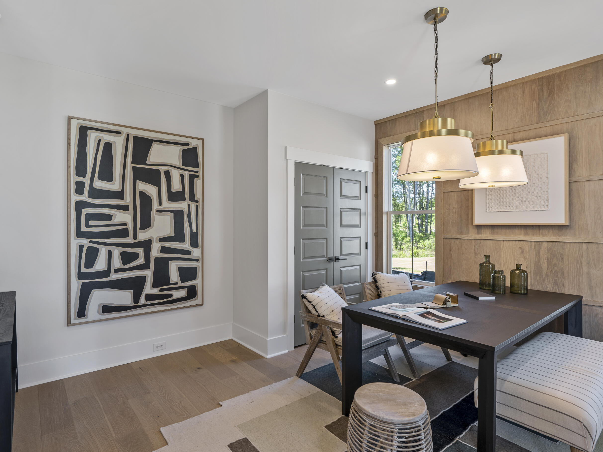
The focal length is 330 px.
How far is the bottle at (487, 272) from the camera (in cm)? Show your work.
Edge pixels: (488, 255), (485, 289)
Physical span ~ 32.8 cm
Span in the image = sqrt((488 - 485)**2 + (289 - 255)**2) = 34 px
Distance from the camera = focal length * physical span / span in the image = 330 * 32.8 / 34 = 318.4 cm
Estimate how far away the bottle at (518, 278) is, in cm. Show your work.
Edge pixels: (519, 263), (518, 294)
Physical span ~ 26.5 cm
Span in the image = sqrt((519 - 518)**2 + (294 - 263)**2) = 31 px
Distance from the camera = focal length * physical span / span in the image = 330 * 26.5 / 31 = 282.1 cm
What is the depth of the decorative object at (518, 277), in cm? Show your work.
Edge pixels: (518, 263), (518, 294)
Physical span ~ 26.5 cm
Span in the image = 294 - 263 = 31 px
Distance from the camera = focal length * physical span / span in the image = 330 * 26.5 / 31 = 282.1 cm
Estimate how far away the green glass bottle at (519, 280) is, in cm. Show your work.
Edge pixels: (519, 263), (518, 294)
Physical span ~ 26.5 cm
Span in the image = sqrt((519 - 518)**2 + (294 - 263)**2) = 31 px
Distance from the camera = focal length * physical span / span in the image = 330 * 26.5 / 31 = 282.1 cm
